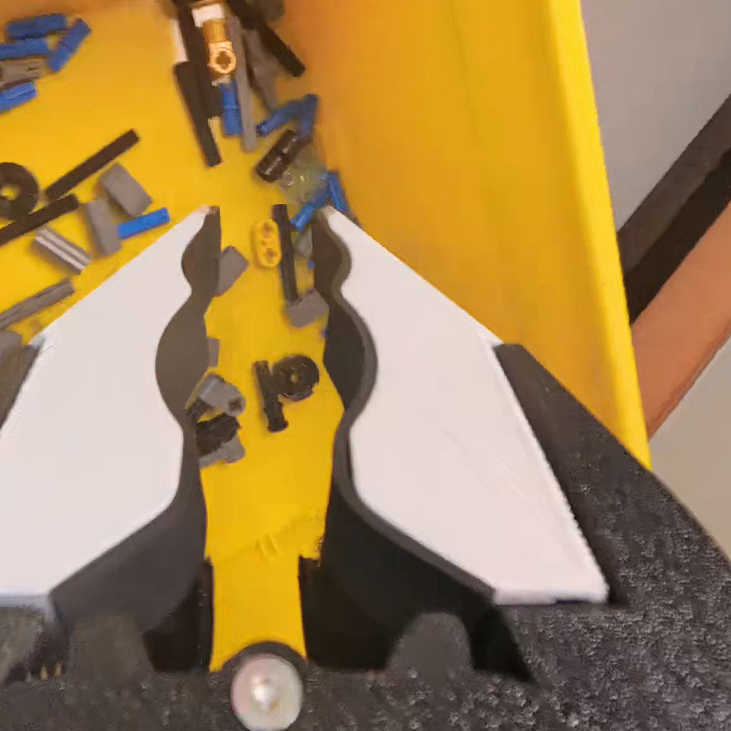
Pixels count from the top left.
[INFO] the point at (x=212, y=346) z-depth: 19.7 cm
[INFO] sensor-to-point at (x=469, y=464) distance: 8.1 cm
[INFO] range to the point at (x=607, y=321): 13.5 cm
